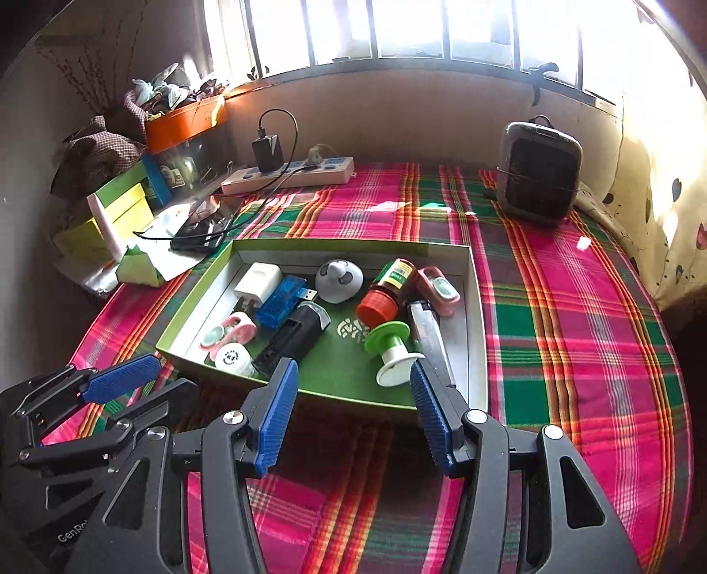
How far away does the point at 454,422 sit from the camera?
7.2cm

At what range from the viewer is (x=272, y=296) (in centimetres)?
22.9

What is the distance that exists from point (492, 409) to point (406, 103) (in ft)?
1.718

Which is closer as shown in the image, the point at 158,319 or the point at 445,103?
the point at 158,319

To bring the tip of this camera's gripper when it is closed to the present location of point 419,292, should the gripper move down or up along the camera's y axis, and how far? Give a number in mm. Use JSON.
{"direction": "up", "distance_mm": 39}

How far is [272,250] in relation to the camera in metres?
0.269

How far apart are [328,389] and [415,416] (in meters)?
0.067

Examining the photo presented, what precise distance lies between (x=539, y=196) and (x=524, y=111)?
24.4cm

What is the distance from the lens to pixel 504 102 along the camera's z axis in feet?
1.148

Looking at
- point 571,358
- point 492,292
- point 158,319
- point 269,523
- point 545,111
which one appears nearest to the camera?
point 269,523

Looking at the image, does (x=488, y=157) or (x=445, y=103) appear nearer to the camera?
(x=445, y=103)

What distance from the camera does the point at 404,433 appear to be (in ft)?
0.508

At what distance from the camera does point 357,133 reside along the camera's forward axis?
0.494 metres

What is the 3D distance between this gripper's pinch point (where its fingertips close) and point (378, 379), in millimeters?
40

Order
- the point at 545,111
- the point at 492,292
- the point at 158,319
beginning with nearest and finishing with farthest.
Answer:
the point at 492,292 → the point at 158,319 → the point at 545,111

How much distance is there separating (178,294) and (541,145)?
47.8 centimetres

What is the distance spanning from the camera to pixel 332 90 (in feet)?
1.451

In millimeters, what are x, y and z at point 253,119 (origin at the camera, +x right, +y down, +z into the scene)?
(-239, -429, 527)

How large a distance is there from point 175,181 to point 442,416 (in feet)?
2.317

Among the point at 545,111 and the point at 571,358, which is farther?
the point at 545,111

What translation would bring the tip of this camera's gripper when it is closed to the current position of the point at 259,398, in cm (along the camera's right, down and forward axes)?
(-3.4, 0.0, -4.2)

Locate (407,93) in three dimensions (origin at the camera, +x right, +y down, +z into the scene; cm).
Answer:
(10.7, -38.9, 40.8)

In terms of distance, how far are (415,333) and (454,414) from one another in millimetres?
121

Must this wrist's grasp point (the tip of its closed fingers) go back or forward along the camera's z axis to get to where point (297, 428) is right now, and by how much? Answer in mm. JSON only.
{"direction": "forward", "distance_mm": 35}

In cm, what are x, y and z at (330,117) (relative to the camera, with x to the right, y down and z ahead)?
(-4.5, -37.8, 48.5)

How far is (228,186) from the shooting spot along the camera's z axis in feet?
1.507

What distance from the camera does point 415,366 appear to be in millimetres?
110
